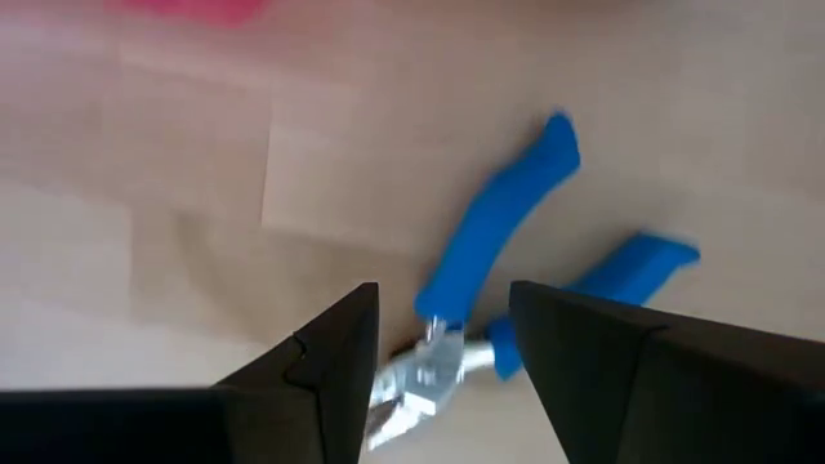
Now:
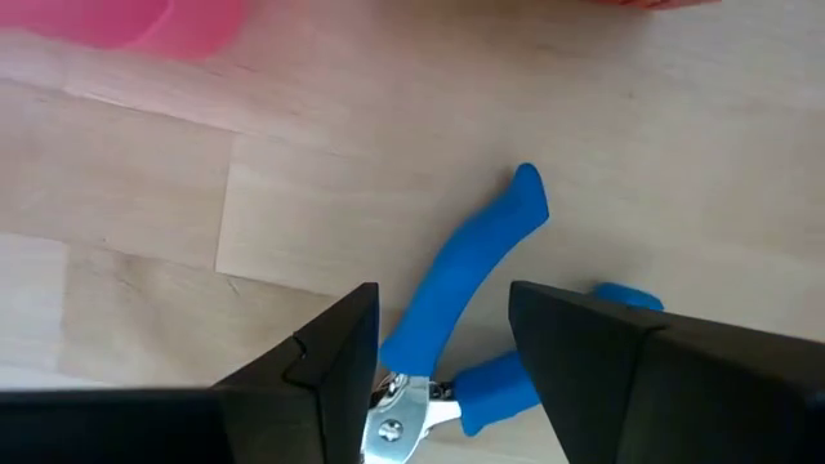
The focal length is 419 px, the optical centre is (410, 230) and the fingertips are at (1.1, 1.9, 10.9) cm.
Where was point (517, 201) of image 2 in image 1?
[547, 154]
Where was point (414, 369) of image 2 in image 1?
[449, 314]
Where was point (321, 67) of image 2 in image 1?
[349, 26]
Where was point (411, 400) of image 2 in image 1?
[446, 348]
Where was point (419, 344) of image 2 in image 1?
[452, 293]
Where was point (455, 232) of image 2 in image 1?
[485, 187]
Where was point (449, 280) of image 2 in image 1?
[479, 233]
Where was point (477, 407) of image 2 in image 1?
[509, 355]
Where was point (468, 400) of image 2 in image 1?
[501, 348]
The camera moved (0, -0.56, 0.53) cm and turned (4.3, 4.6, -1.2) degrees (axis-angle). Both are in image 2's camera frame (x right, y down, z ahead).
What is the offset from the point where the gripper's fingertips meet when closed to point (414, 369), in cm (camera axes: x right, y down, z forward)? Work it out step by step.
Same point in image 1: (449, 314)
Lens distortion: small
With the camera's turn undone = (449, 314) rotated by (-4.3, -4.6, 1.2) degrees = (414, 347)
Shift in y = 347 - 369 = -22 px
Pixels from centre = 347 - 230 = 117 px
Depth = (focal length * move down - pixels from centre * move ahead) / shift = (419 * (-0.56) - 117 * 0.53) / (-22) = (-234.64 - 62.01) / (-22) = -296.65 / (-22) = 13.5 cm
Right of the camera = (x - centre x) * depth / focal length = (414 - 410) * 13.5 / 419 = 0.1 cm
Down from the camera = (y - centre y) * depth / focal length = (369 - 230) * 13.5 / 419 = 4.5 cm
Offset = (right, down, depth) - fingertips = (0.1, 4.5, 13.5) - (1.1, 1.9, 10.9) = (-1.0, 2.6, 2.6) cm
Would closing now pinch that exact spot? no
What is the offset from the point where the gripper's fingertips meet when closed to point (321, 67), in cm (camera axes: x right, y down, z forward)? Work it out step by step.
Same point in image 1: (349, 26)
Lens distortion: small
With the camera's turn undone = (349, 26) rotated by (-4.3, -4.6, 1.2) degrees = (321, 59)
Shift in y = 59 - 67 = -8 px, too small to triangulate
Depth by eye: about 12.7 cm
Right of the camera = (x - centre x) * depth / focal length = (321 - 410) * 12.7 / 419 = -2.7 cm
Down from the camera = (y - centre y) * depth / focal length = (67 - 230) * 12.7 / 419 = -4.9 cm
Offset = (right, down, depth) - fingertips = (-2.7, -4.9, 12.7) - (1.1, 1.9, 10.9) = (-3.8, -6.8, 1.8) cm
Would closing now pinch that exact spot? no
